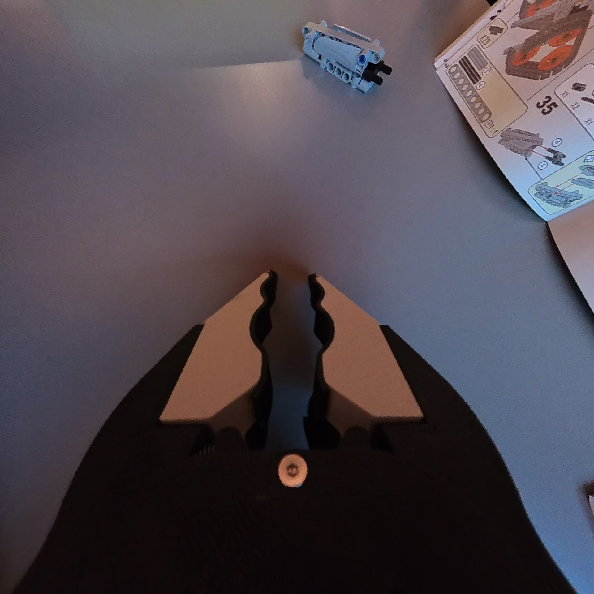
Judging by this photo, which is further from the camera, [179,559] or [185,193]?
[185,193]

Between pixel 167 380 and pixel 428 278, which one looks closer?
pixel 167 380

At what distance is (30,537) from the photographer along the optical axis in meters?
0.107

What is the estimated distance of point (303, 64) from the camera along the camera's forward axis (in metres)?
0.212

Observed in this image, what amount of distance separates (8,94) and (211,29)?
155 millimetres

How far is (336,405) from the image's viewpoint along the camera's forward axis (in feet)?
0.229

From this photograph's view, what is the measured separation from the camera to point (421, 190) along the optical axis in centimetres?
19.1

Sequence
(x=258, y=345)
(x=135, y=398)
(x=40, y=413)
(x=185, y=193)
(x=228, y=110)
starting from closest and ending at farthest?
(x=135, y=398), (x=258, y=345), (x=40, y=413), (x=185, y=193), (x=228, y=110)

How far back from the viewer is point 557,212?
0.625ft

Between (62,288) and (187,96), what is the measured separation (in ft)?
0.525

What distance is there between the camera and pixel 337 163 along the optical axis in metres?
0.188

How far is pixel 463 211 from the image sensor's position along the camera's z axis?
0.627ft

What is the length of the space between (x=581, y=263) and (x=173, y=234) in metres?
0.280

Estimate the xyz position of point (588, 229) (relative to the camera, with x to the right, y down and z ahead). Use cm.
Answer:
(20.6, -4.8, 17.6)

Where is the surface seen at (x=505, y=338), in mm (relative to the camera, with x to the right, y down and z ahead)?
(139, 28, 166)

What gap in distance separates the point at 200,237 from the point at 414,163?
0.174 meters

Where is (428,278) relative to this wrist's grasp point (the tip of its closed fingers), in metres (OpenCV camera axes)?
(0.092, 0.001, 0.018)

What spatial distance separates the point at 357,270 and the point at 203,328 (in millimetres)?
109

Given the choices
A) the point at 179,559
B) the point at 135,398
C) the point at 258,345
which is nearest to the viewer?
the point at 179,559

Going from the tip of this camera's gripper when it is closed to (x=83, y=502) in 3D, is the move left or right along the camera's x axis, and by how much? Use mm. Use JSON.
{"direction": "left", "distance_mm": 40}

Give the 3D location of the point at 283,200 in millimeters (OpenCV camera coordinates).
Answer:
(-9, -66, 172)

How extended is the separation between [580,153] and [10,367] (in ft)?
1.169

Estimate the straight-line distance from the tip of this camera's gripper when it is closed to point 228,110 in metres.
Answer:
0.140

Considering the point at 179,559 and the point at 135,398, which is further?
the point at 135,398

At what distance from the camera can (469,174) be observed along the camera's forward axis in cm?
20.3

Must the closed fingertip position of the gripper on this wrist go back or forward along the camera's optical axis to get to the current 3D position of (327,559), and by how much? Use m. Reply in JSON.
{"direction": "back", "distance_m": 0.114}

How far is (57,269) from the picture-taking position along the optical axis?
13.9 centimetres
